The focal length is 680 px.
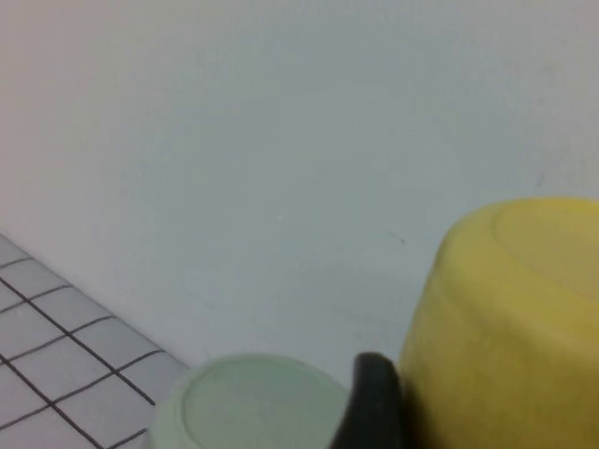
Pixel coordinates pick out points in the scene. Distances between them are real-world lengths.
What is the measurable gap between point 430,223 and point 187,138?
14.0cm

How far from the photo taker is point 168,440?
0.191 meters

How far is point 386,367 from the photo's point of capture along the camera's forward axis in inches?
4.25

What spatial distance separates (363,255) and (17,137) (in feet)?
0.883

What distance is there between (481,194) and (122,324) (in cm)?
26.0

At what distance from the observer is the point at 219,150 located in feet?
1.079

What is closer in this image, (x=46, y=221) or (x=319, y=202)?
(x=319, y=202)

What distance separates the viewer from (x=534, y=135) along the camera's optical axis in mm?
227

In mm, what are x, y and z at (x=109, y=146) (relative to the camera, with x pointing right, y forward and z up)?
(-106, 382, 44)

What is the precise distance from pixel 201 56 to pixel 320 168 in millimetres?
83

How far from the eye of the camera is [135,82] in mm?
354

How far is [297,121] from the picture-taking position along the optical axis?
0.961ft

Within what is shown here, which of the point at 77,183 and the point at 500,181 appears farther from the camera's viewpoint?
the point at 77,183

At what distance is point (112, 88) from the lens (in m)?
0.367

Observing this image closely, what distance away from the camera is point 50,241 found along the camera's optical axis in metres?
0.450

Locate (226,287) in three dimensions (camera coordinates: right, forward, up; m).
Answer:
(-0.038, 0.351, -0.032)

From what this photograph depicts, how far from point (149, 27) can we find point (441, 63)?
0.161 m

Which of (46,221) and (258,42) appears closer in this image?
(258,42)

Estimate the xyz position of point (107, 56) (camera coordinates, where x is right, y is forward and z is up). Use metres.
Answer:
(-0.101, 0.363, 0.089)

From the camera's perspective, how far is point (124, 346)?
407mm

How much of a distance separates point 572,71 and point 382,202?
88 millimetres
